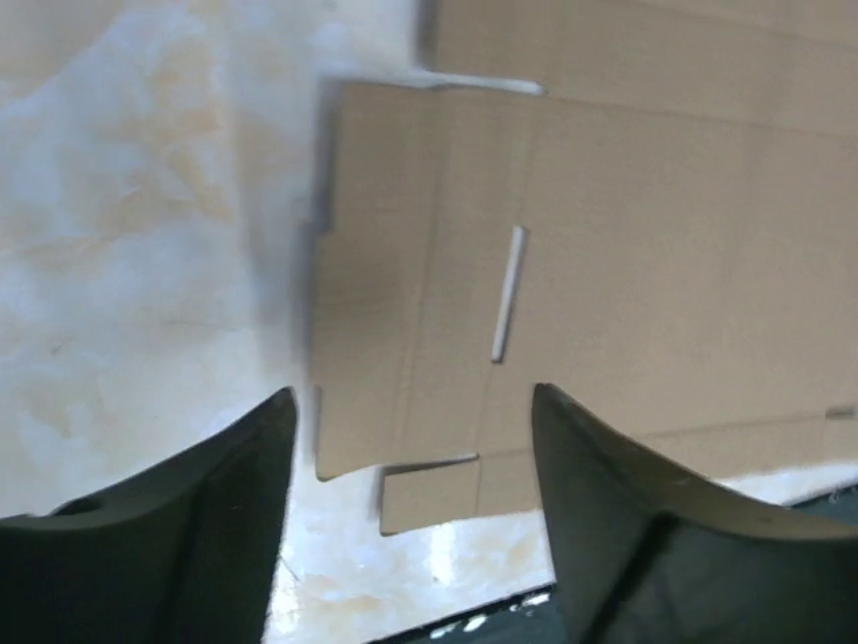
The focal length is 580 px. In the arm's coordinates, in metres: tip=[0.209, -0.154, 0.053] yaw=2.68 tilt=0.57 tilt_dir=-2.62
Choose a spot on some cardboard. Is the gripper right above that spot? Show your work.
Cardboard: at (728, 175)
Spot straight below the gripper: (372, 331)
Offset right in the picture ≈ 0.135 m
Offset up in the picture ≈ 0.043 m
Picture right, in the arm's axes = (cos(yaw), sin(yaw)) = (cos(2.68), sin(2.68)) = (-0.895, 0.445)
Picture up, in the arm's axes = (-sin(yaw), cos(yaw)) = (-0.445, -0.895)
Move = offset right * picture right + offset up * picture up = 0.135 * (-0.895, 0.445) + 0.043 * (-0.445, -0.895) = (-0.140, 0.022) m
Target = tip + move = (0.209, -0.154) + (-0.140, 0.022) = (0.069, -0.132) m
Length of the move = sqrt((-0.140)^2 + 0.022^2) = 0.142 m
Lined up (within 0.02 m)? 0.142 >= 0.02, so no
